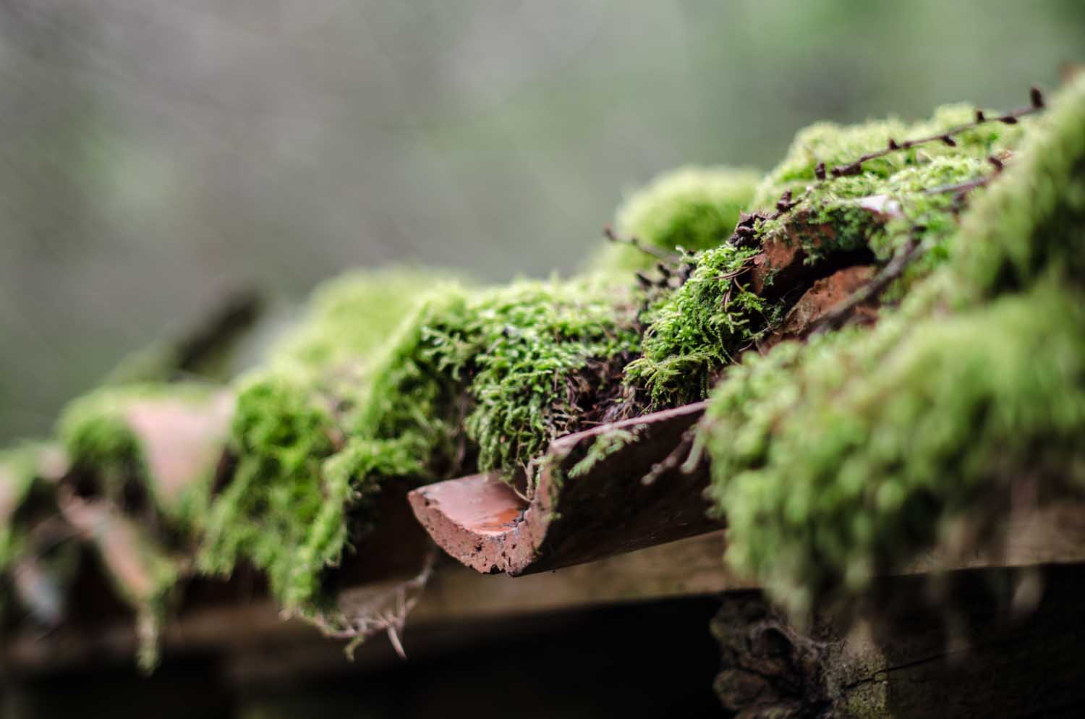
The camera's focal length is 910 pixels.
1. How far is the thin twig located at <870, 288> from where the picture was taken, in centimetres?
44 centimetres.
